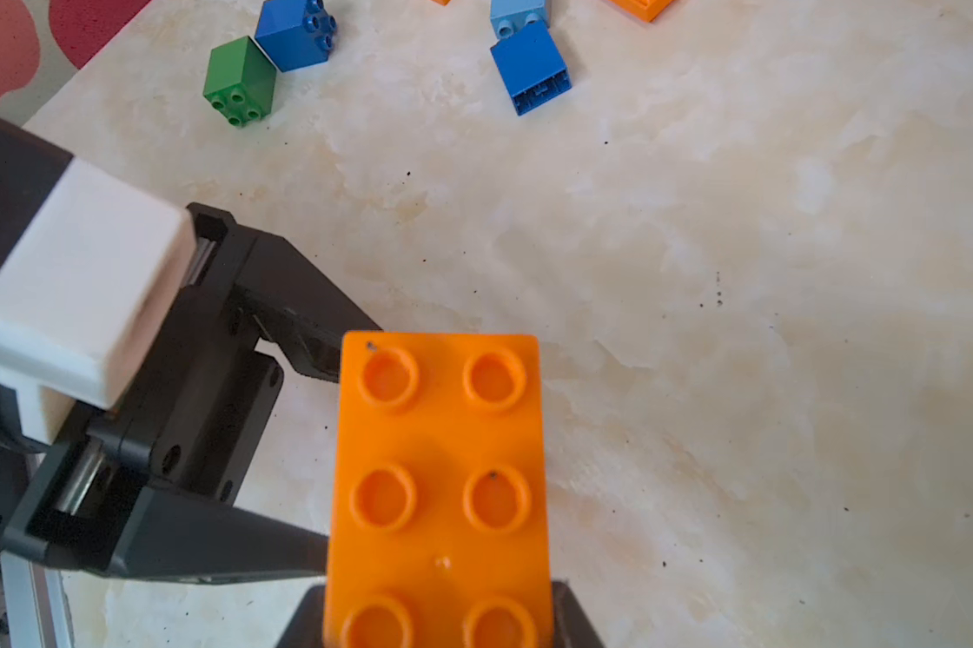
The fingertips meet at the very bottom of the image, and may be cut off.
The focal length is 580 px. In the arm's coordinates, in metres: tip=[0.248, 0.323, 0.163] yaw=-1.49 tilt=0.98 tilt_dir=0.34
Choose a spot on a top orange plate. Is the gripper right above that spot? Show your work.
Top orange plate: pixel (440, 489)
Where the gripper would land: (433, 621)
Error right in the image ≈ 0.007 m
Error up in the image ≈ 0.016 m
Image right, in the arm's axes = (cos(yaw), sin(yaw)) = (cos(-1.49), sin(-1.49)) = (0.081, -0.997)
Image up, in the arm's axes = (-sin(yaw), cos(yaw)) = (0.997, 0.081)
Move = error right * image right + error up * image up = 0.007 * (0.081, -0.997) + 0.016 * (0.997, 0.081) = (0.017, -0.006) m
Target = tip + move = (0.248, 0.323) + (0.017, -0.006) = (0.265, 0.317) m
Length of the move = sqrt(0.017^2 + (-0.006)^2) = 0.018 m
Lined up (within 0.02 m)? 0.018 < 0.02, so yes
